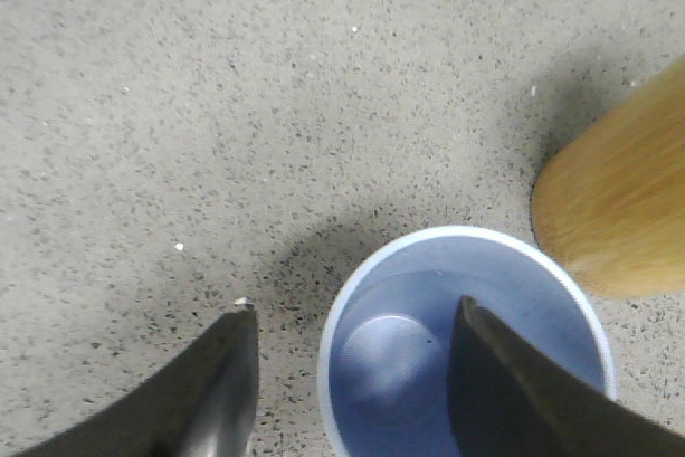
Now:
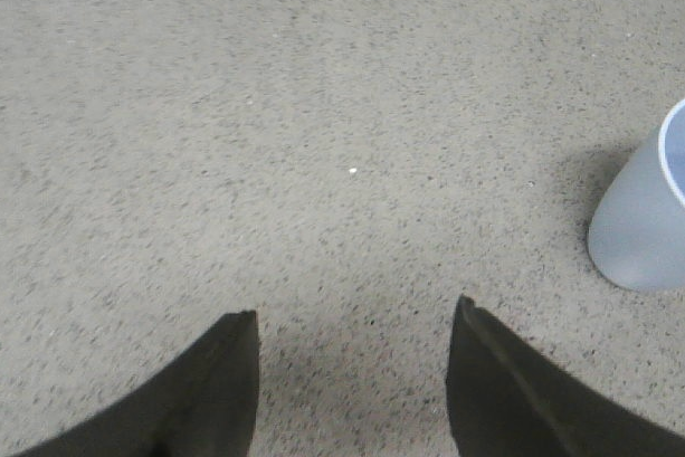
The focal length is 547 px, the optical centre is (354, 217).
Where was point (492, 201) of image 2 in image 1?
hidden
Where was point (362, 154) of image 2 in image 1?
out of view
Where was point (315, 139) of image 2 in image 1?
out of view
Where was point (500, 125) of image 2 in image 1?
[188, 221]
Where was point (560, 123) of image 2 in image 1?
[275, 194]
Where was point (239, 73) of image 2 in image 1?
out of view
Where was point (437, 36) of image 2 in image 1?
[69, 90]
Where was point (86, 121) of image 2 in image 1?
out of view
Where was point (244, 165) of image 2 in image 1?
out of view
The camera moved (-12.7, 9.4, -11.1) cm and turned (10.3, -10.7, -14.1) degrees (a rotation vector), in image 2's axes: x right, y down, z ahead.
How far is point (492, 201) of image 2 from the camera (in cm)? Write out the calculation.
In image 1: hidden, so can't triangulate
Depth by eye ≈ 33.9 cm
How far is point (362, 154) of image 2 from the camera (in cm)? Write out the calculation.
In image 1: out of view, so can't triangulate
Depth by eye ≈ 34.9 cm
